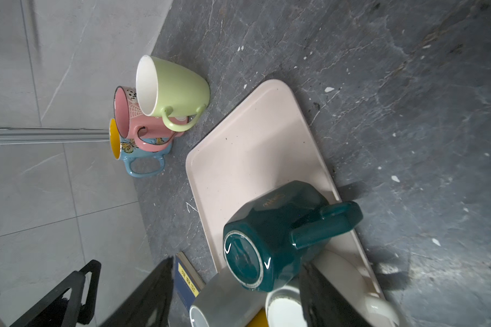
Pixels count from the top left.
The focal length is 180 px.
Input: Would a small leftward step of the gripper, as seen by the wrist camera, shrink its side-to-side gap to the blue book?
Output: Yes.
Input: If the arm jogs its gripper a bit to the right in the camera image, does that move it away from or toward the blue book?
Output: Away from.
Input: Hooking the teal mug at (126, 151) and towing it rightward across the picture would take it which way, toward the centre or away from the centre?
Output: Toward the centre.
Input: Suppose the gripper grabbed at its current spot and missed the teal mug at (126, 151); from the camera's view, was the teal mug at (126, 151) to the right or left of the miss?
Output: Left.
